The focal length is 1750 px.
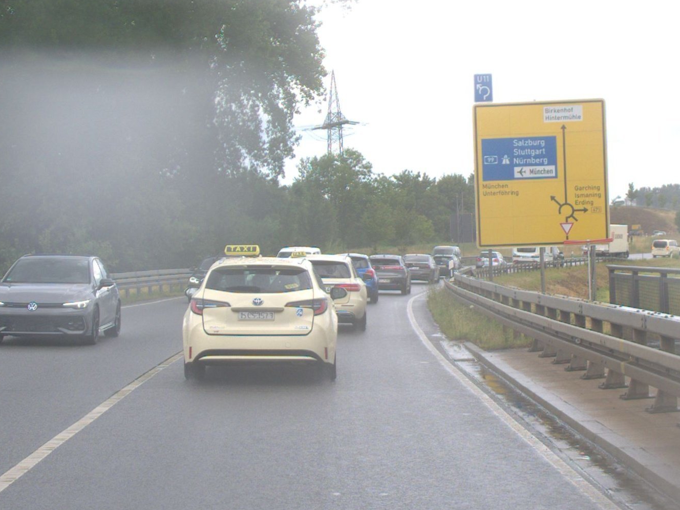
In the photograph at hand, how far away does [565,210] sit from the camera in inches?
2144

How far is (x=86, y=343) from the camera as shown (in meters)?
28.7

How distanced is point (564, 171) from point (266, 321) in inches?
1428

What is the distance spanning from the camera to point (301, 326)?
19138 millimetres

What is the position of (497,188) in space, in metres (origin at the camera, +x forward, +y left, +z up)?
(54.62, -4.90, 2.06)

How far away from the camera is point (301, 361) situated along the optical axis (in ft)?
62.6

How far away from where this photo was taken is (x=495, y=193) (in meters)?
54.7

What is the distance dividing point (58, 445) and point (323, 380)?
282 inches

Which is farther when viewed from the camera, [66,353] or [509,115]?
[509,115]

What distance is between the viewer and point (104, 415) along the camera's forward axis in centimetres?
1618

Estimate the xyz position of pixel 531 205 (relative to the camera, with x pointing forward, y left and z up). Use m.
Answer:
(54.54, -5.93, 1.54)

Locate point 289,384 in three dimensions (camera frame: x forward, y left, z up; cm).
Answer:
(1966, 57, -145)

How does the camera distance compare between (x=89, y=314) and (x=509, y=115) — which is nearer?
(x=89, y=314)

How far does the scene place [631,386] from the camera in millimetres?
17787

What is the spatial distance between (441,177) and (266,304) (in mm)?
35893

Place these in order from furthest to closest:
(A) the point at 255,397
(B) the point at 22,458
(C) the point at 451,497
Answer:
(A) the point at 255,397 → (B) the point at 22,458 → (C) the point at 451,497

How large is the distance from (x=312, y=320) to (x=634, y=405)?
4164mm

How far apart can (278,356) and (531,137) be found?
36.2 m

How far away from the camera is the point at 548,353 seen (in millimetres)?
24279

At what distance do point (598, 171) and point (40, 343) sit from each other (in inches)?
1154

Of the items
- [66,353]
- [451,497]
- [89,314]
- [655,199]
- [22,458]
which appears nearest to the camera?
[451,497]

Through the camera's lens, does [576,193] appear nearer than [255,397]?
No

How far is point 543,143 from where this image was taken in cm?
5446
